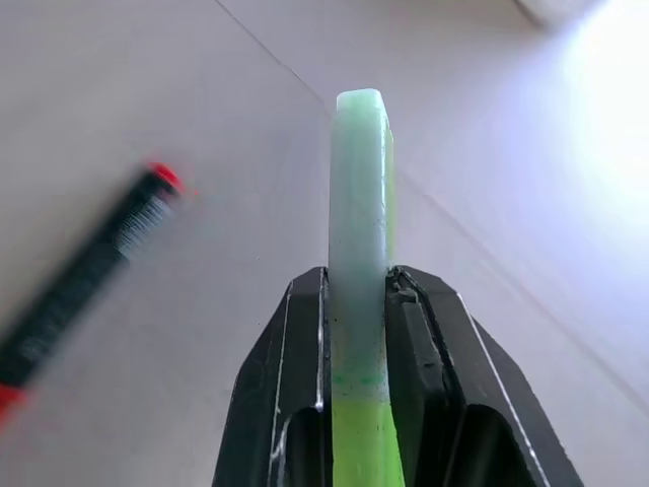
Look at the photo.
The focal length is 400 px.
Quick one: depth of point (311, 69)?
[1] 22.0 cm
[2] 13.5 cm
[3] 5.1 cm
[4] 8.3 cm
[1] 22.0 cm

Say the depth of point (504, 263).
[1] 5.7 cm
[2] 11.2 cm
[3] 21.8 cm
[4] 42.5 cm
[3] 21.8 cm

Please tell me the depth of point (464, 259) as seen from the camera.
[1] 10.8 cm
[2] 21.0 cm
[2] 21.0 cm

I want the one farther from the camera, point (82, 354) or point (390, 348).
[1] point (82, 354)
[2] point (390, 348)
[1] point (82, 354)

Which of these is closer to the viewer: point (382, 273) or point (530, 284)?
[1] point (382, 273)
[2] point (530, 284)
[1] point (382, 273)

If I drew a straight line from point (504, 263) to point (390, 348), how long would it be?
[1] 27.6 cm
[2] 16.5 cm
[3] 9.9 cm
[2] 16.5 cm

